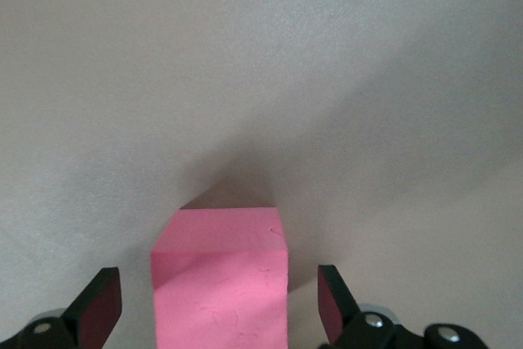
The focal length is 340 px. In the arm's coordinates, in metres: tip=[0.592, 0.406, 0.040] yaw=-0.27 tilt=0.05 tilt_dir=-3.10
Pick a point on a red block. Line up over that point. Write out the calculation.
Red block: pixel (220, 283)
Going straight down, the gripper lands at: (219, 273)
Gap right in the picture ≈ 0.002 m
Gap up in the picture ≈ 0.005 m, ignoring height (the point only appears below the landing spot because of the viewpoint)
Picture right, in the arm's axes = (cos(yaw), sin(yaw)) = (cos(-0.27), sin(-0.27)) = (0.964, -0.267)
Picture up, in the arm's axes = (-sin(yaw), cos(yaw)) = (0.267, 0.964)
Move = gap right × picture right + gap up × picture up = 0.002 × (0.964, -0.267) + 0.005 × (0.267, 0.964) = (0.003, 0.004) m
Target = tip + move = (0.592, 0.406) + (0.003, 0.004) = (0.595, 0.410) m
Distance to move = √(0.003² + 0.004²) = 0.005 m
Lined up to begin with (within 0.02 m)? 0.005 < 0.02, so yes
